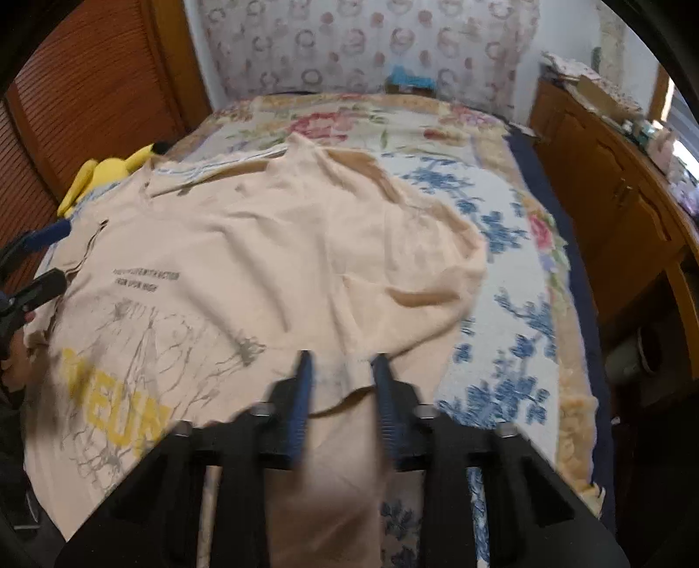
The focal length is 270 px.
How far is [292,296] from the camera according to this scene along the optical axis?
0.16m

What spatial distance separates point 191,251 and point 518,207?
0.28 metres

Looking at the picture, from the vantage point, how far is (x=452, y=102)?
1.38 meters

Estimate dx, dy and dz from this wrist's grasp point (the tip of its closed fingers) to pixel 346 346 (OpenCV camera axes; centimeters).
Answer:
(0.1, -0.8, 0.2)

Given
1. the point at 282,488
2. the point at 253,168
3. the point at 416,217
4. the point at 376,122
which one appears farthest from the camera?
the point at 376,122

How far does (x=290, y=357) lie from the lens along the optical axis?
0.14m

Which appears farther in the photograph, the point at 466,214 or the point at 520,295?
the point at 466,214

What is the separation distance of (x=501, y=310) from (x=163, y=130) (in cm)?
135.3

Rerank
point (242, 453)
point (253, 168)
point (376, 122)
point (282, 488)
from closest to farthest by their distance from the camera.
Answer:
point (242, 453) < point (282, 488) < point (253, 168) < point (376, 122)

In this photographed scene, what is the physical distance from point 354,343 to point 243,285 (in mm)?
86

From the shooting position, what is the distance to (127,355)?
146 millimetres

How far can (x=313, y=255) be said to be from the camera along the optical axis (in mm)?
175

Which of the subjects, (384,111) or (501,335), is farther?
(384,111)

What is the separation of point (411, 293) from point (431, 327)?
0.074ft

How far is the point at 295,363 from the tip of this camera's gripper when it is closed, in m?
0.03

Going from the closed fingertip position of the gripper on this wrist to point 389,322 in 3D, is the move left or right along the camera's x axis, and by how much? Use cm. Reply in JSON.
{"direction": "right", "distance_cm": 2.4}

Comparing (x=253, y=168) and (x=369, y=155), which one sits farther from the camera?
(x=253, y=168)

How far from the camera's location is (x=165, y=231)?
20.7 cm

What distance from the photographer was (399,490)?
0.10m

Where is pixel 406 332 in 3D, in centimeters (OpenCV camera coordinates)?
(3.3, 2.2, 13.3)

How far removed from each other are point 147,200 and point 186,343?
0.21 metres

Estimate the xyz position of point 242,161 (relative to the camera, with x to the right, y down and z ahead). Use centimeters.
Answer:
(-10.2, -13.1, 24.0)

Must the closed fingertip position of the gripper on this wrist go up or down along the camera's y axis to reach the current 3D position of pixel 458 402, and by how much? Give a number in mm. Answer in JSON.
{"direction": "down", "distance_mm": 23}

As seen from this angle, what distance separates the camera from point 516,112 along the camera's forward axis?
126.7 cm

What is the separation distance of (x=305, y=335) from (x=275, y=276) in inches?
1.83

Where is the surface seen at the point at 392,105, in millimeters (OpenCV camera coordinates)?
(208, -764, 920)

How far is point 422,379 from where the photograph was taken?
5.04 inches
